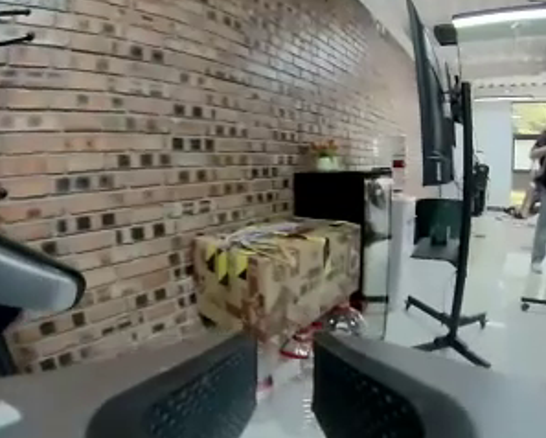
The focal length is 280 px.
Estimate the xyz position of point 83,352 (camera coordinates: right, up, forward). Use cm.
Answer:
(-60.8, -43.5, 76.9)

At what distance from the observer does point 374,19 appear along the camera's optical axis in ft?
6.677

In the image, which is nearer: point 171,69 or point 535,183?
point 171,69

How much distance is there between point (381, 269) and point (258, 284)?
922mm

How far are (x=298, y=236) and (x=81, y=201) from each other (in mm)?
732

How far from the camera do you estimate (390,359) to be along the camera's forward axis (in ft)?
0.263

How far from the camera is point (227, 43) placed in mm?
1018

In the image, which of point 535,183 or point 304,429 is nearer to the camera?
point 304,429

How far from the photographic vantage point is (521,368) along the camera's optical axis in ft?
3.630

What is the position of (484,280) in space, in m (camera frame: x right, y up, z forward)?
(1.932, -0.596, 2.176)

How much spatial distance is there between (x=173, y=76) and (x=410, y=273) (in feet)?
8.305

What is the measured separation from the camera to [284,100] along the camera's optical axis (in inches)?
51.65

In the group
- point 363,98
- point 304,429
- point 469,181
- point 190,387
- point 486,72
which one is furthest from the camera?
point 486,72

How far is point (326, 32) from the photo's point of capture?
1.512 meters

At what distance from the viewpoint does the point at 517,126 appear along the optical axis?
4.181 metres

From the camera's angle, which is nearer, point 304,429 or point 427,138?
point 427,138

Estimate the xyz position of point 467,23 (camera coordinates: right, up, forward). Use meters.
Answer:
(1.874, 1.866, 1.970)

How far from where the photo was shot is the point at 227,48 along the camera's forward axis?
1022 mm

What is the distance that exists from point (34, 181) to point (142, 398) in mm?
846

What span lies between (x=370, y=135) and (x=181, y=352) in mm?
2290

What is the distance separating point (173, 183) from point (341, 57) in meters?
1.441

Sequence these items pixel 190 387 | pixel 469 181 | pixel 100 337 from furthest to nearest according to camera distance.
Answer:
pixel 469 181
pixel 100 337
pixel 190 387

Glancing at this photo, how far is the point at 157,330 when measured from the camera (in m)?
0.964
